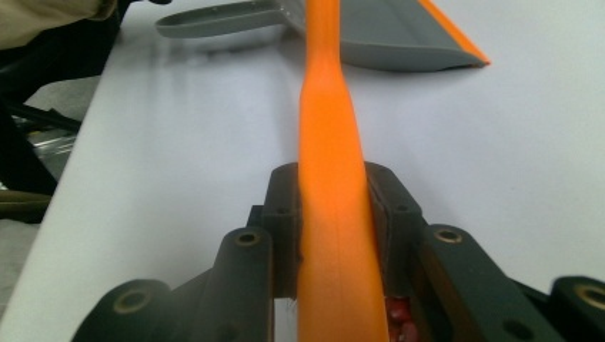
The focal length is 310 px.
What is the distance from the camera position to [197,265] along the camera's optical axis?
15.8 centimetres

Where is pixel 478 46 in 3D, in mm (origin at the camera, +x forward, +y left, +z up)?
(254, -146, 103)

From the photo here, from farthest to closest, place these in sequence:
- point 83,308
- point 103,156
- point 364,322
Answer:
1. point 103,156
2. point 83,308
3. point 364,322

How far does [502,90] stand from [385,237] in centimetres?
19.9

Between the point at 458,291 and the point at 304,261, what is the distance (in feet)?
0.121

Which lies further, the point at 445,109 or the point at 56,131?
the point at 56,131

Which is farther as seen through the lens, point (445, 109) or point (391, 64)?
point (391, 64)

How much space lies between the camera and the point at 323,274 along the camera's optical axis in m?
0.075

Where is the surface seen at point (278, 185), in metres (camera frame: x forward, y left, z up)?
(0.092, 0.007, -0.005)

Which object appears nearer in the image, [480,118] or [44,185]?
[480,118]

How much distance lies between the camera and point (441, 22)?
0.894 ft

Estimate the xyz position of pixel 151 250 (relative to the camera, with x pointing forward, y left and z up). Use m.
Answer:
(0.167, 0.081, -0.043)

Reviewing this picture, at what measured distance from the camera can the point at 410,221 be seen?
0.243 ft

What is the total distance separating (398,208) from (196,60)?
0.884ft

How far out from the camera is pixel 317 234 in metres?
0.081

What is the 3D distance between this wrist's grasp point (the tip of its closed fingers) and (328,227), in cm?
3.2

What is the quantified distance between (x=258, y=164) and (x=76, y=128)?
4.188 ft

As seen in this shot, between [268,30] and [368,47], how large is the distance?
0.122 metres

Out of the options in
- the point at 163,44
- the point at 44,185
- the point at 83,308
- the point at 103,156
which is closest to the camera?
the point at 83,308

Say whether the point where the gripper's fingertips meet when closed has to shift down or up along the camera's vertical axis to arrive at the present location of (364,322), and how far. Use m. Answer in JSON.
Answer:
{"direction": "down", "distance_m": 0.027}

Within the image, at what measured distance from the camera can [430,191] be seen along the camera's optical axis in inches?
6.74

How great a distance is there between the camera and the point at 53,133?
1.185 m

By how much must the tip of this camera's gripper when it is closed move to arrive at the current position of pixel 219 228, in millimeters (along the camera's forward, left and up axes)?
(59, 55, -26)

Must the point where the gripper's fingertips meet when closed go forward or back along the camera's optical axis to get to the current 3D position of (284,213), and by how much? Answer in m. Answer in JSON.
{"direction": "back", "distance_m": 0.035}

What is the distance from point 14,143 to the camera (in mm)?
391

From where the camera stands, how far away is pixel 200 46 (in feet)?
1.002

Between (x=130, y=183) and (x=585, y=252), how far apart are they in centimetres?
25.0
